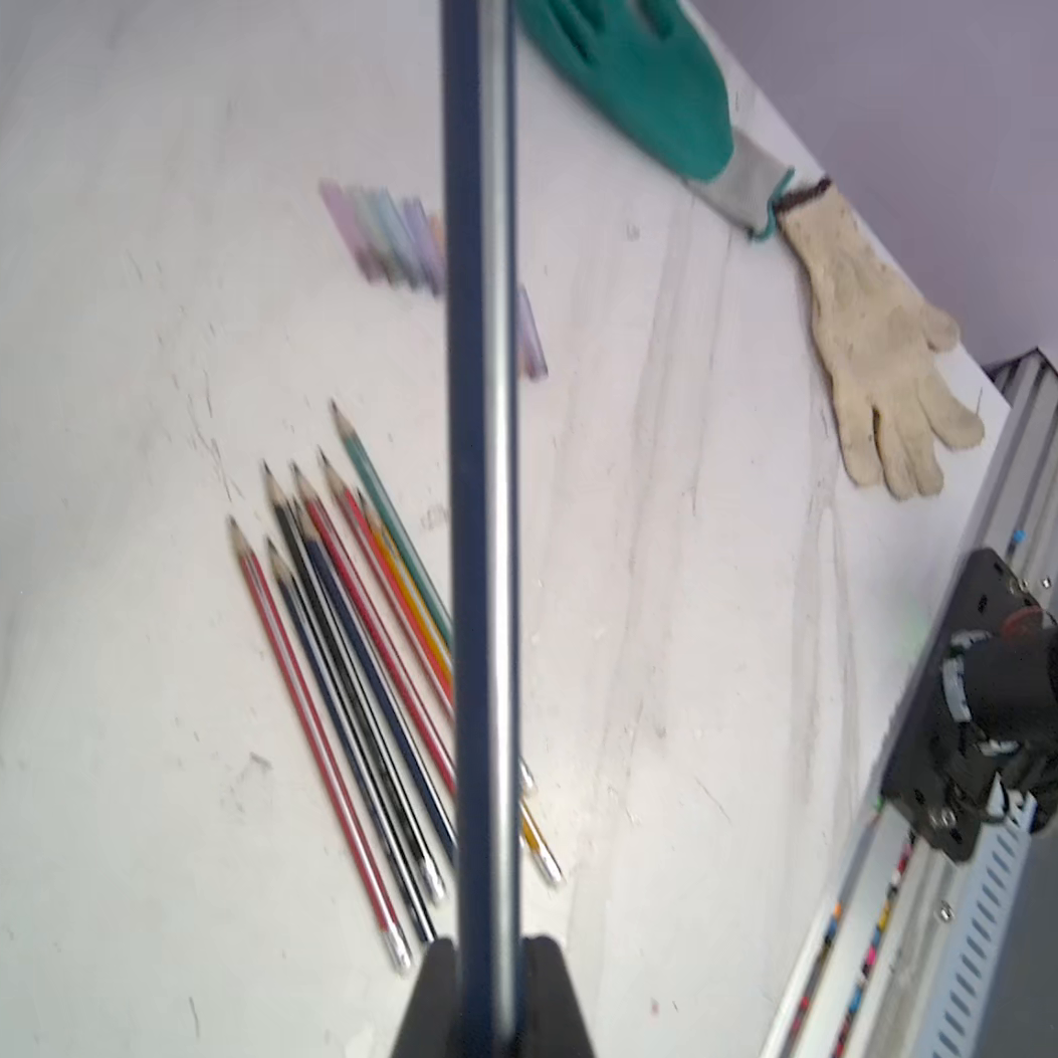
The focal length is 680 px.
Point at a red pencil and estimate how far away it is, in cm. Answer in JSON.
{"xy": [244, 550], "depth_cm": 28.0}
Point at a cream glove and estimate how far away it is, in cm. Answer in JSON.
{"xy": [880, 333], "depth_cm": 47.8}
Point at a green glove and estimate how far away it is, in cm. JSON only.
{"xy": [639, 60], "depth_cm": 42.1}
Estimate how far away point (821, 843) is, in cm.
37.2
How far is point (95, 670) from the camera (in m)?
0.25
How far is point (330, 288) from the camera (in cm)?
32.3
